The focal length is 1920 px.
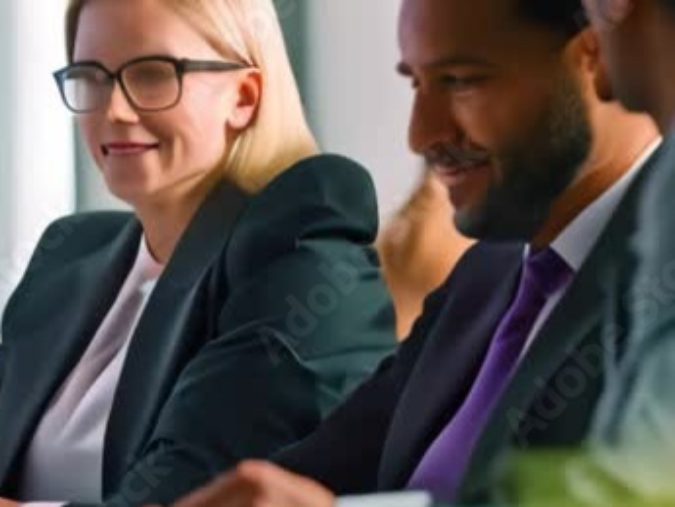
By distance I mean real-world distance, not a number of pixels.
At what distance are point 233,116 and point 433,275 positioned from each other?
1.70ft

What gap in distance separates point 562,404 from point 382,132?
118 inches

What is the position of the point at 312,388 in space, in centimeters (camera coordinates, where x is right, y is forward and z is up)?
(-3, 189, -13)

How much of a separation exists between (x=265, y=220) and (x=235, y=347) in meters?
0.16

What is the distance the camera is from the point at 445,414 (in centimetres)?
155

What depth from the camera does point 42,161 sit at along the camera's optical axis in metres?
3.88

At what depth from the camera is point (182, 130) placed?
2.14 metres

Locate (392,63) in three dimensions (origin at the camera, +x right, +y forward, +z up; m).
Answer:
(0.12, 4.25, 0.42)

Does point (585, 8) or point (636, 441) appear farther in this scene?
point (585, 8)

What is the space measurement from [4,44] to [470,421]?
8.33 ft

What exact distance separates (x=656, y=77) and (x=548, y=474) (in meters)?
0.42

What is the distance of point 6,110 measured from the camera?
3857mm

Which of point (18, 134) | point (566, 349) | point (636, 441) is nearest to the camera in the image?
point (636, 441)

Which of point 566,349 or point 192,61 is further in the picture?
point 192,61

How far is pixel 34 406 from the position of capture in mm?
2132

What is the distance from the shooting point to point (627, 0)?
48.7 inches

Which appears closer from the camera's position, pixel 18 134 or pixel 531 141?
pixel 531 141

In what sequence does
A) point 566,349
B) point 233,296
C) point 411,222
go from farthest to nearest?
point 411,222 → point 233,296 → point 566,349

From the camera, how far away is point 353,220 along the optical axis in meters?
2.00

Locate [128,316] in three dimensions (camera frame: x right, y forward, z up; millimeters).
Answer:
(-238, 2173, -71)

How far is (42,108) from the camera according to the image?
3.87m

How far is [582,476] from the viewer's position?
104cm

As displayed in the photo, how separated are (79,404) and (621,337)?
1.00 m
